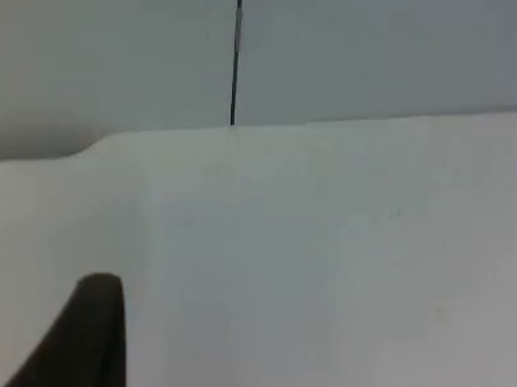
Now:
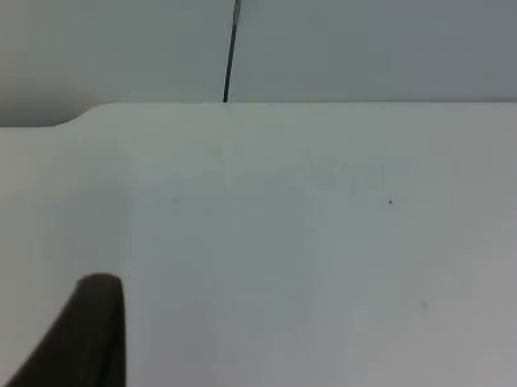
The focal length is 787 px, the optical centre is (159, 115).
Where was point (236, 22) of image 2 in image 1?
[237, 48]
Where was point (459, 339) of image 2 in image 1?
[471, 347]
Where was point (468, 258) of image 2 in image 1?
[476, 266]
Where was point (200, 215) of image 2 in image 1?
[212, 237]
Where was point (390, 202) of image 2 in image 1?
[397, 215]
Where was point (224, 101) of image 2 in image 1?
[231, 125]
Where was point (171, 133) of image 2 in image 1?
[181, 159]
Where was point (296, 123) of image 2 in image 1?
[302, 143]
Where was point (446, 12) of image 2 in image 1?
[440, 28]
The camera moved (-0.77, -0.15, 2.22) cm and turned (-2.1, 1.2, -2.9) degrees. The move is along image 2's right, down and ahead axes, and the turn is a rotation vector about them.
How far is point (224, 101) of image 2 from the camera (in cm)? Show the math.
Match in image 1: (231, 125)
Lens distortion: small
Without the rotation = (231, 125) rotated by (2.1, -1.2, 2.9) degrees = (215, 99)
Parallax in x = 215 - 224 = -9 px, too small to triangulate
Depth ≈ 71.3 cm
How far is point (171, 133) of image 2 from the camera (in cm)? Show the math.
Match in image 1: (181, 159)
Lens distortion: small
Without the rotation = (181, 159) rotated by (2.1, -1.2, 2.9) degrees = (163, 131)
Parallax in x = 163 - 171 = -8 px, too small to triangulate
Depth ≈ 68.7 cm
